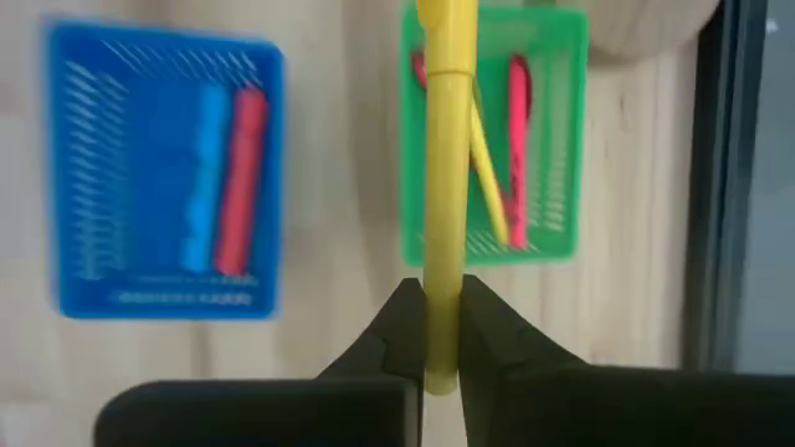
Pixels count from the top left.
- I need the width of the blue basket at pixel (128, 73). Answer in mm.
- Width-wise, the blue basket at pixel (128, 73) comes in at 113mm.
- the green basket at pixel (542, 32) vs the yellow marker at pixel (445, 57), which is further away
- Out of the green basket at pixel (542, 32) and the yellow marker at pixel (445, 57), the one further from the camera is the green basket.
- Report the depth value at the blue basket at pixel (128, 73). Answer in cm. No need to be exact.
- The depth of the blue basket at pixel (128, 73) is 24cm.
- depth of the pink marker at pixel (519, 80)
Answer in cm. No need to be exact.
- From the lens, the pink marker at pixel (519, 80) is about 28cm away.
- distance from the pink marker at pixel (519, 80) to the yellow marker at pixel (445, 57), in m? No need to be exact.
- The actual distance between the pink marker at pixel (519, 80) and the yellow marker at pixel (445, 57) is close to 0.22m.
